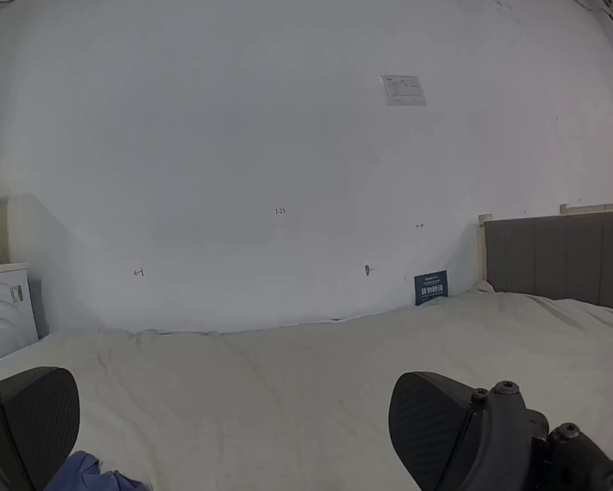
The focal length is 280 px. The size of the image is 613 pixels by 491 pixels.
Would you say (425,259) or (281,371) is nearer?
(281,371)

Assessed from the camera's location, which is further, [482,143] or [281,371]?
[482,143]

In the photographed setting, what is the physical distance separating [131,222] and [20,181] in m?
0.822

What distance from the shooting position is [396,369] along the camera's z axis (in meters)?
0.647

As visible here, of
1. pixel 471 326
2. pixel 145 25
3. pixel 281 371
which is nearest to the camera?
pixel 281 371

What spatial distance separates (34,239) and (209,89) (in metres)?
1.197

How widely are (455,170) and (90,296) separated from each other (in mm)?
1839

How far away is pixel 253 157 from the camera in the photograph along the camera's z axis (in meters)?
1.130

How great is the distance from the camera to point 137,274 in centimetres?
107.5

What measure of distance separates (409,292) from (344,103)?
2.881 ft

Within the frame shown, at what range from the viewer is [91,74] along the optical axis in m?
0.997

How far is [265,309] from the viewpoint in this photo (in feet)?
3.743

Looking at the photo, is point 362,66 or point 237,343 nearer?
point 237,343

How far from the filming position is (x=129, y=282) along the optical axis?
3.513 ft

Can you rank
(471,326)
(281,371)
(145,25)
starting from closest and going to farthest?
(281,371)
(471,326)
(145,25)

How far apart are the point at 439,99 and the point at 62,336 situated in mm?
2062

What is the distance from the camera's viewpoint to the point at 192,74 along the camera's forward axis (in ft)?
3.535

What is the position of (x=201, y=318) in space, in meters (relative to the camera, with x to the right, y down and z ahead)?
(-0.427, 0.310, 1.107)

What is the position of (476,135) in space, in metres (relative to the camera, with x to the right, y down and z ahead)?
(0.912, -0.536, 1.269)

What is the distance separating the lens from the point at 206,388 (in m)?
0.601

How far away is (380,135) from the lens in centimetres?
120.1

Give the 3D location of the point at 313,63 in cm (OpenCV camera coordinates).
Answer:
(7.2, -83.0, 115.1)

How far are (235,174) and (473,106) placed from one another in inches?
50.89
